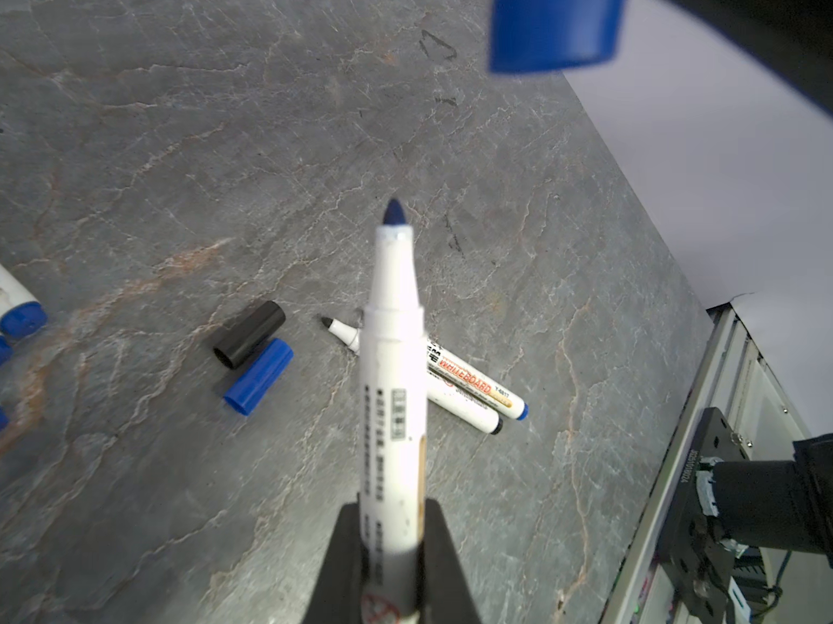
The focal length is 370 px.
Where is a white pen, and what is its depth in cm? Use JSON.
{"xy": [387, 421], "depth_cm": 6.2}
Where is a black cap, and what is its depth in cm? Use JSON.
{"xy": [232, 349], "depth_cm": 16.2}
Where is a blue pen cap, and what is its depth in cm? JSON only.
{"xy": [24, 320], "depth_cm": 13.2}
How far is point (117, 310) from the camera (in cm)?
15.6
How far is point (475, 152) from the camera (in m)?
0.322
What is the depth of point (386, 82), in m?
0.292
